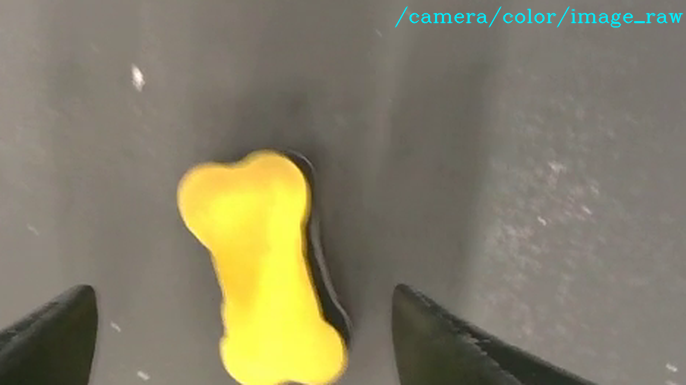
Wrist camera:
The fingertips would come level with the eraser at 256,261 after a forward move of 2 cm.
